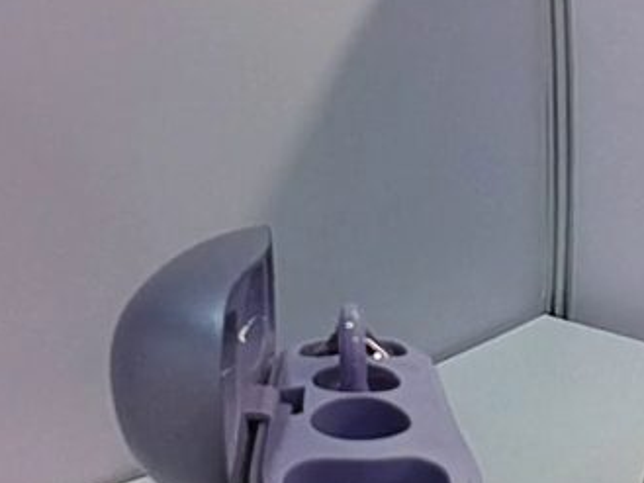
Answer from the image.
The real-world distance between the point at x=173, y=245 and the point at x=47, y=433 is approximately 22 centimeters.
The point at x=641, y=24 sits 81 centimeters from the camera.
The camera's distance to the point at x=47, y=433 comes out to 57 centimeters.
In the real scene, the point at x=81, y=470 and the point at x=118, y=264 are separated by 21 centimeters, point to point.
The distance from the point at x=91, y=474 to the point at x=629, y=8 is 88 centimeters.
From where the picture was taken, the point at x=173, y=245 is about 62 centimeters away.
